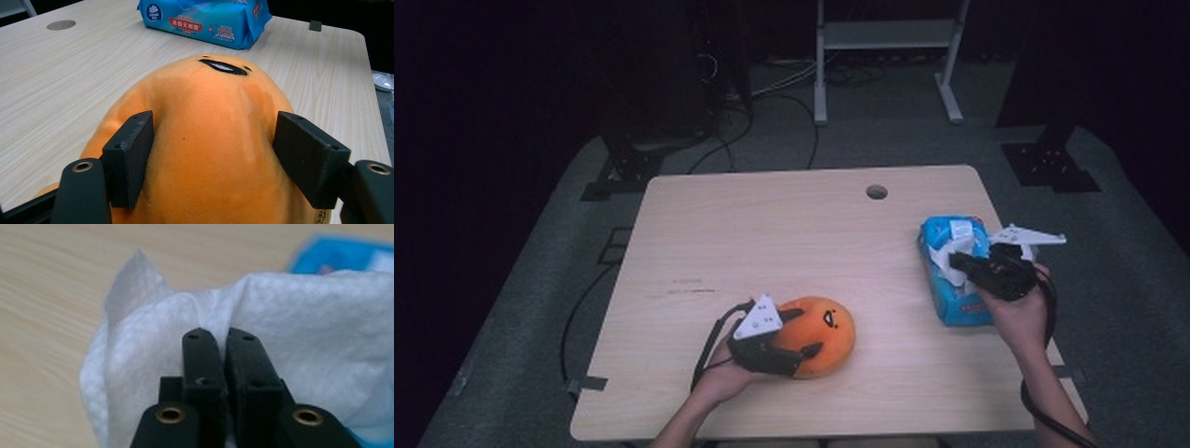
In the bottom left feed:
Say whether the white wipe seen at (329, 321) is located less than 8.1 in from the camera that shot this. yes
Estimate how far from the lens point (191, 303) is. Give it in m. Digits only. 0.126
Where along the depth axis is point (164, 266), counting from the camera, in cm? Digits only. 29.7
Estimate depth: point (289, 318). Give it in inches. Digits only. 5.1
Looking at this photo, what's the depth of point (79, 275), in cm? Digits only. 29.9
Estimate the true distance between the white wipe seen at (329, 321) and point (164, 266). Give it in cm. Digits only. 18.7
